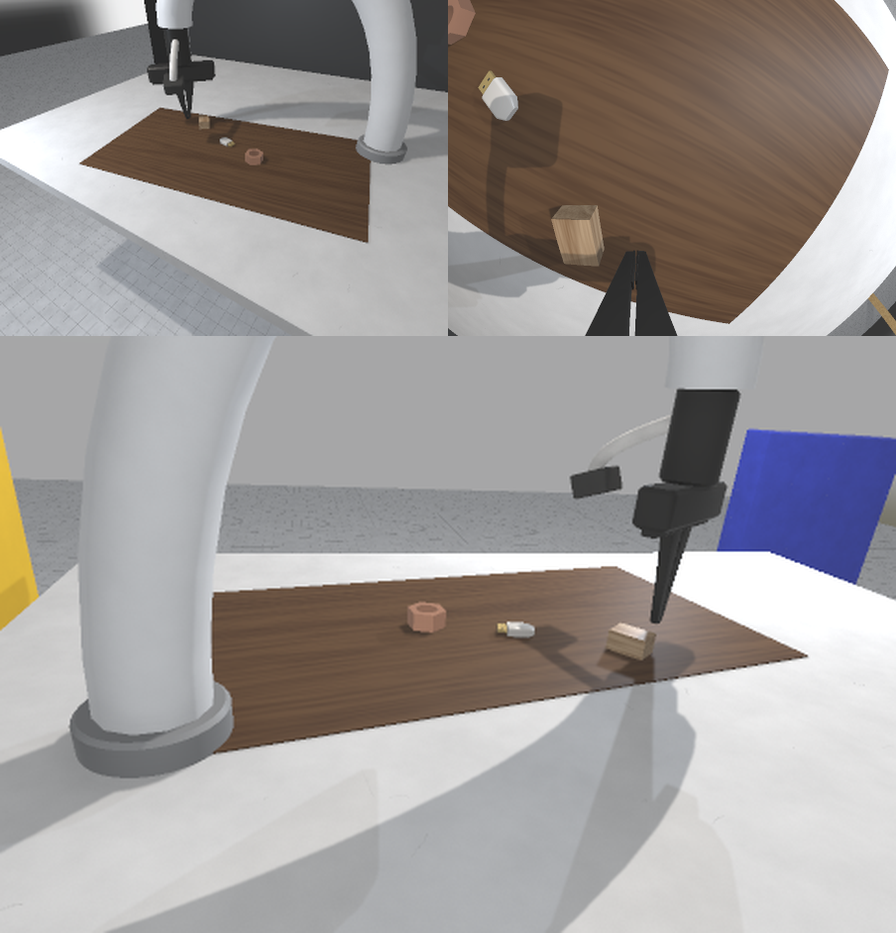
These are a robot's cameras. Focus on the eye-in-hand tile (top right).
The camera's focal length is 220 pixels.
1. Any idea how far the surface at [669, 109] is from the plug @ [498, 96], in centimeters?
Looks like 10.3 cm.
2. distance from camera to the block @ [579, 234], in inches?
Depth: 4.5 in.
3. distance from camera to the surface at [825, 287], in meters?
The surface at [825, 287] sits about 0.182 m away.
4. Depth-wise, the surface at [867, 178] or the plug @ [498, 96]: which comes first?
That would be the plug @ [498, 96].
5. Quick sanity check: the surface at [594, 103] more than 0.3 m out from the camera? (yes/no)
no
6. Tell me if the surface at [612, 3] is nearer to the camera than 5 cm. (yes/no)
no
